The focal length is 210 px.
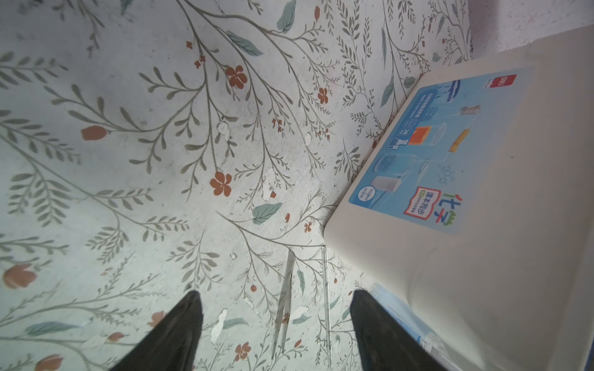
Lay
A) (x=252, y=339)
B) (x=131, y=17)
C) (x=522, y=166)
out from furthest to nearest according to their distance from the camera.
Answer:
1. (x=252, y=339)
2. (x=522, y=166)
3. (x=131, y=17)

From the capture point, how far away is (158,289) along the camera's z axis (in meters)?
0.152

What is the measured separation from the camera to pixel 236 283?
0.189 meters

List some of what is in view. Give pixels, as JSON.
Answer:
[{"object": "thin clear stick", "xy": [326, 305]}]

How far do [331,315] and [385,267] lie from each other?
0.156m

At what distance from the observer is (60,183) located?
112 mm

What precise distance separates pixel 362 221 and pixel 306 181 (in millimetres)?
68

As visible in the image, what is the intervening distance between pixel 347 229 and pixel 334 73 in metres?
0.149

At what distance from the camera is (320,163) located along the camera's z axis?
22.1 cm

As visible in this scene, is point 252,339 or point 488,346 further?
point 252,339

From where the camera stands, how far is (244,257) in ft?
0.618

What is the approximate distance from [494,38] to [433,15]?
0.215 m

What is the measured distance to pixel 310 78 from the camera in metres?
0.192

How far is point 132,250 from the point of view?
138 millimetres

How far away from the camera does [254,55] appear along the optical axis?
6.24 inches

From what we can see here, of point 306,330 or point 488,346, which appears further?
point 306,330

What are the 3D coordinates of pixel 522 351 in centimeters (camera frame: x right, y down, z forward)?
(12.6, 8.1, 10.8)

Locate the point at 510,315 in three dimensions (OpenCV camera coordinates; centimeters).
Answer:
(12.7, 6.8, 11.5)
